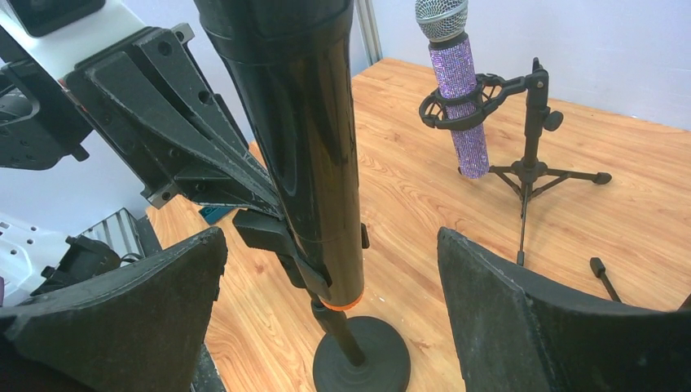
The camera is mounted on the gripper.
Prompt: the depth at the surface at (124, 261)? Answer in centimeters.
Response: Approx. 63.2 centimeters

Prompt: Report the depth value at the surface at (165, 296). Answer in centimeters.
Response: Approx. 10.0 centimeters

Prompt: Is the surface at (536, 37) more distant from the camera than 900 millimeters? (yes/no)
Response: No

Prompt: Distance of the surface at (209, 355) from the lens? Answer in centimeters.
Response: Approx. 45.9 centimeters

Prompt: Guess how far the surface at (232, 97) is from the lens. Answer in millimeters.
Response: Approx. 779 millimeters

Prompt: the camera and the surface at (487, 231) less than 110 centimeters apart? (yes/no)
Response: Yes

